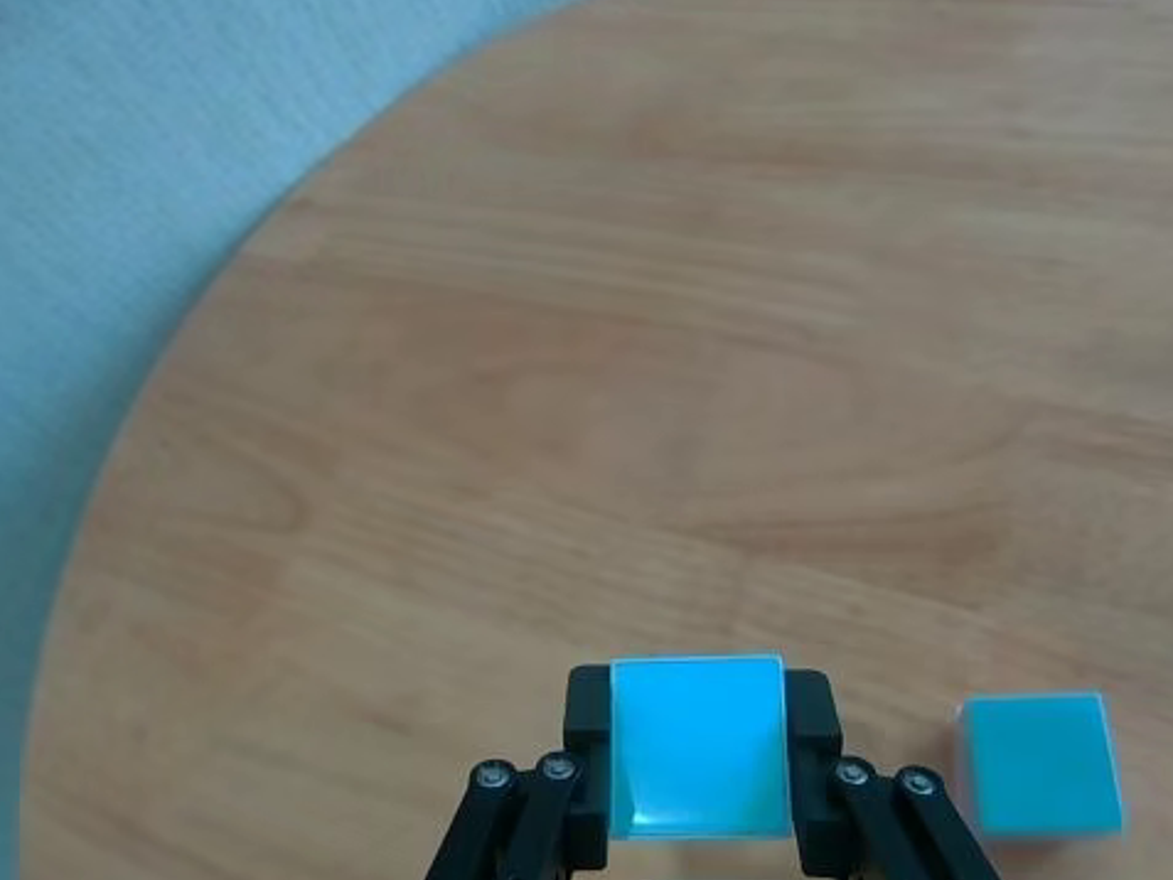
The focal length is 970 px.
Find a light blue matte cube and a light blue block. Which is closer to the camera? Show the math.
Light blue matte cube: at (1038, 765), depth ≈ 21.5 cm
Light blue block: at (694, 718), depth ≈ 15.9 cm
Depths: 15.9 < 21.5
Closer to the camera: light blue block
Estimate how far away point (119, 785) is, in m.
0.34
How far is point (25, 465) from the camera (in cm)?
45.2
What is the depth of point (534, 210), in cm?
40.8
